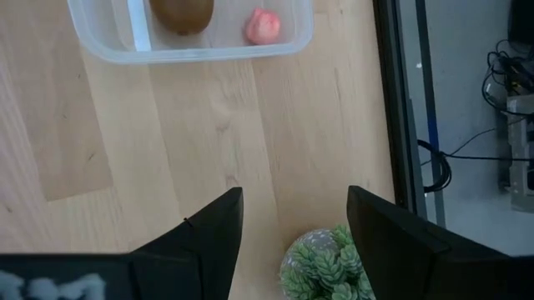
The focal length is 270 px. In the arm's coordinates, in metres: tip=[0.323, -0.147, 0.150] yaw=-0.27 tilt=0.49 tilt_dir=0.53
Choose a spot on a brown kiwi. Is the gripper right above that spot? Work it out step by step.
Brown kiwi: pixel (184, 15)
Where the gripper would land: (221, 169)
Offset right in the image ≈ -0.036 m
Offset up in the image ≈ 0.119 m
Image right, in the arm's axes = (cos(yaw), sin(yaw)) = (cos(-0.27), sin(-0.27)) = (0.964, -0.267)
Image up, in the arm's axes = (-sin(yaw), cos(yaw)) = (0.267, 0.964)
Move = offset right × image right + offset up × image up = -0.036 × (0.964, -0.267) + 0.119 × (0.267, 0.964) = (-0.003, 0.124) m
Goal = tip + move = (0.323, -0.147) + (-0.003, 0.124) = (0.320, -0.023) m
Distance to move = √((-0.003)² + 0.124²) = 0.124 m
Lined up (within 0.02 m)? 0.124 ≥ 0.02, so no
